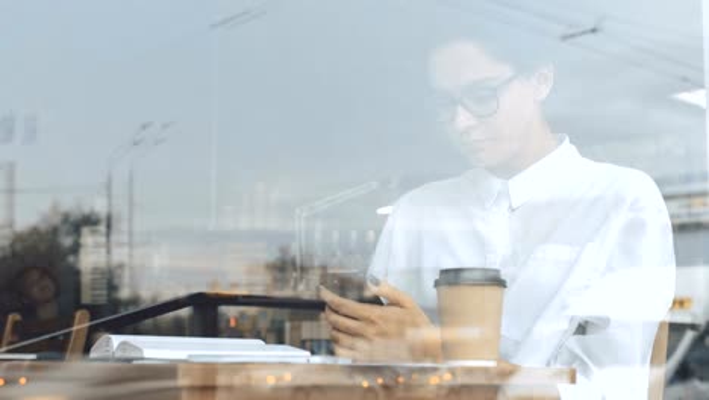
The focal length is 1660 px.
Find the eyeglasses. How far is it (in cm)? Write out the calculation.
Location: (473, 100)
Opposite edges: (438, 112), (517, 76)
Size in the image = sqrt((517 - 438)^2 + (112 - 76)^2) = 87 px
Actual size ≈ 11.5 cm
Depth = focal length * actual size / size in the image = 1660 * 11.5 / 87 = 219.4 cm
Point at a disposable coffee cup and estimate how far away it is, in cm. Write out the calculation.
Location: (470, 312)
Opposite edges: (468, 268), (471, 359)
Size in the image = sqrt((471 - 468)^2 + (359 - 268)^2) = 91 px
Actual size ≈ 10.2 cm
Depth = focal length * actual size / size in the image = 1660 * 10.2 / 91 = 186.1 cm
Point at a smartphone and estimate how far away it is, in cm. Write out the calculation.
Location: (350, 287)
Opposite edges: (326, 276), (382, 302)
Size in the image = sqrt((382 - 326)^2 + (302 - 276)^2) = 62 px
Actual size ≈ 8.3 cm
Depth = focal length * actual size / size in the image = 1660 * 8.3 / 62 = 222.2 cm
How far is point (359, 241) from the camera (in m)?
2.412
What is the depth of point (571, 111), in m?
2.238
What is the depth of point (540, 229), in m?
2.134
